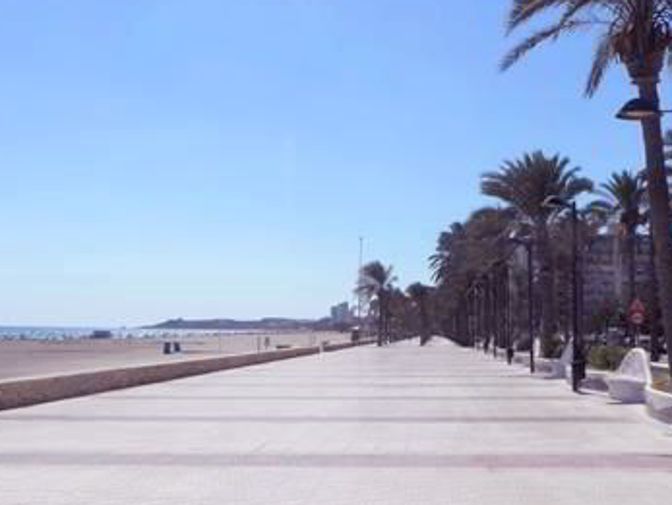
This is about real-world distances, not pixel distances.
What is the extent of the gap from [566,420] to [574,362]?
29.6ft

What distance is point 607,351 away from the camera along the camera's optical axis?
30.3 meters

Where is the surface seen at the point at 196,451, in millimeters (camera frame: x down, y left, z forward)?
(2317, 1616, 13775)

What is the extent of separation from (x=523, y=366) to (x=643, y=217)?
10.1 m

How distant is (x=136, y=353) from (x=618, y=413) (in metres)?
56.0

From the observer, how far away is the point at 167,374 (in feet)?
104

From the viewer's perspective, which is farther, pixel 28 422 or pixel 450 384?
pixel 450 384

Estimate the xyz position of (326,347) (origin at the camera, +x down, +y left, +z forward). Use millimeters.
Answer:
(6034, 570, 74623)

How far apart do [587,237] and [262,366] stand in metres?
19.1

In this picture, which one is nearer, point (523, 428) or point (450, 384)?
point (523, 428)

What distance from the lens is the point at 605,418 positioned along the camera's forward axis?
19123 millimetres

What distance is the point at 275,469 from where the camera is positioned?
12.1 m

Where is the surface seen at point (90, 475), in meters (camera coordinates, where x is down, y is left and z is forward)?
(2.15, 2.38, 11.55)

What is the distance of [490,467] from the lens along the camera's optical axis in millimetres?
12269

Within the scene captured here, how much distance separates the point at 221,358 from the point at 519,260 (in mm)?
28538

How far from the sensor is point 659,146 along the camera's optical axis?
20.5 metres

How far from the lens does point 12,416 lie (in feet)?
61.2

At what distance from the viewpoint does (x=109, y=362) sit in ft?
155

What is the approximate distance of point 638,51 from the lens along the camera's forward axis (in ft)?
66.7

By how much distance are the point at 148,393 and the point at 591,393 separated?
385 inches
